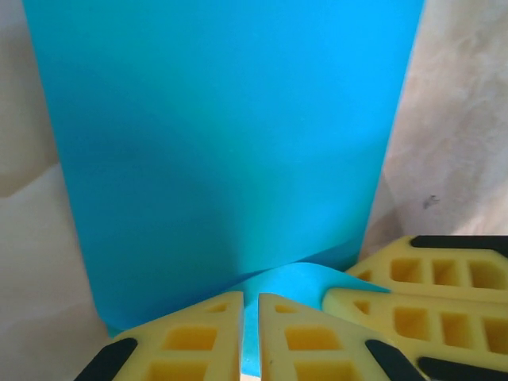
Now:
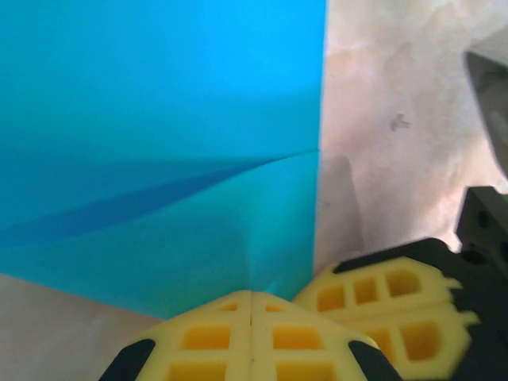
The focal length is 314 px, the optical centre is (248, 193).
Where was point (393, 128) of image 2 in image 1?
[425, 207]
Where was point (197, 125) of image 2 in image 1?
[279, 230]
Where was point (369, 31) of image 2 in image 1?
[414, 138]
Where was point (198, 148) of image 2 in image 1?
[278, 246]
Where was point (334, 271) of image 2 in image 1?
on the gripper
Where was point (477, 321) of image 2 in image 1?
out of view
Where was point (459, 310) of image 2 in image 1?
out of view
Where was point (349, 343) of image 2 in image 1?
on the gripper
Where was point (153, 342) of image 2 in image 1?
on the gripper
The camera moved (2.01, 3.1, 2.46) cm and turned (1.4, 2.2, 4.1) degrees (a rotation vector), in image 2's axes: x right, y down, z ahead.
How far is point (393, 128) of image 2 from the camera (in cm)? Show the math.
Match in image 1: (425, 207)
Lens distortion: small
Without the rotation = (425, 207) rotated by (-1.4, -2.2, -4.1) degrees = (410, 202)
Disparity in y = 202 - 128 = 74 px
Pixels from centre = 202 - 193 = 9 px
Depth = (focal length * move down - pixels from centre * move ahead) / disparity = (314 * 3.1 - 9 * 2.46) / 74 = (973.4 - 22.14) / 74 = 951.26 / 74 = 12.9 cm
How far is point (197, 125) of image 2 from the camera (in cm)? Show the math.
Match in image 1: (279, 230)
Lens distortion: small
Without the rotation = (279, 230) rotated by (-1.4, -2.2, -4.1) degrees = (270, 236)
Disparity in y = 236 - 125 = 111 px
Pixels from centre = 236 - 193 = 43 px
Depth = (focal length * move down - pixels from centre * move ahead) / disparity = (314 * 3.1 - 43 * 2.46) / 111 = (973.4 - 105.78) / 111 = 867.62 / 111 = 7.8 cm
